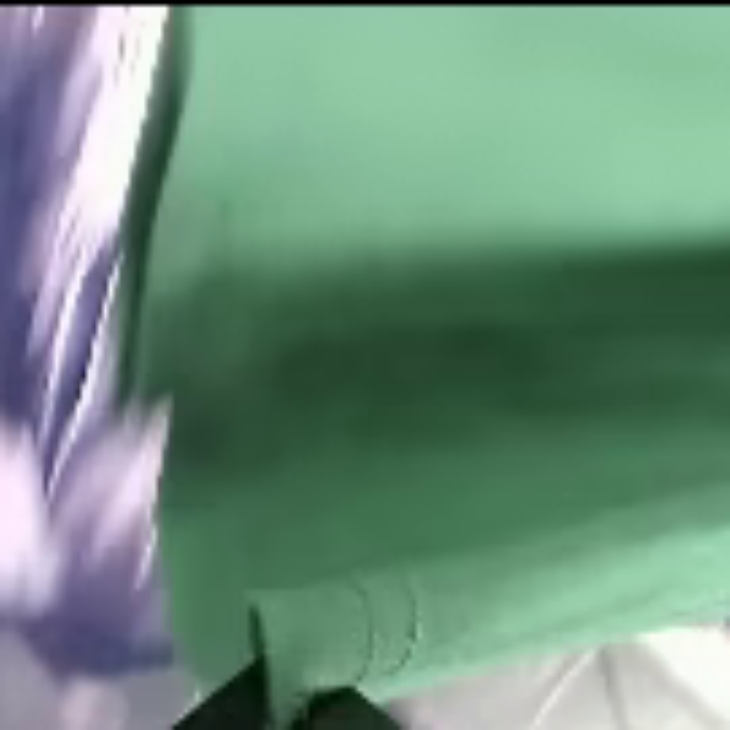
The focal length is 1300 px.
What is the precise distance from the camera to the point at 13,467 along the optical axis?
0.236 meters

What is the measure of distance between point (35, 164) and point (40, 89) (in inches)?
0.49

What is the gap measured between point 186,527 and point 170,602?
19 mm

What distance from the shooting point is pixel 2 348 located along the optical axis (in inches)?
8.87

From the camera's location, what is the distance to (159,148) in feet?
0.749

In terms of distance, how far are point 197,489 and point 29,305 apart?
56 millimetres

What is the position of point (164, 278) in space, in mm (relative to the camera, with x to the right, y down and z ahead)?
(-37, -16, 239)

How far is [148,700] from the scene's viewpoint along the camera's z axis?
0.280 meters

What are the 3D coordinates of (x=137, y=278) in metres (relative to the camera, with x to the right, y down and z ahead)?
(-0.041, -0.016, 0.236)

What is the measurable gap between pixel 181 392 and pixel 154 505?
25mm

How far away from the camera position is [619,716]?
15.86 inches

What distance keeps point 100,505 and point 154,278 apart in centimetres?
4.7

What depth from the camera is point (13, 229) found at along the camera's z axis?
8.59 inches

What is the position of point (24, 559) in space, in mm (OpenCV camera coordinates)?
(-66, 37, 245)

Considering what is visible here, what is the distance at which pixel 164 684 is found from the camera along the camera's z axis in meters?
0.281

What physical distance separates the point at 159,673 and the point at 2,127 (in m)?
0.127

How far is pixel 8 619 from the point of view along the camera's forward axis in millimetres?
248

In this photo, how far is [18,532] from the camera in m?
0.242
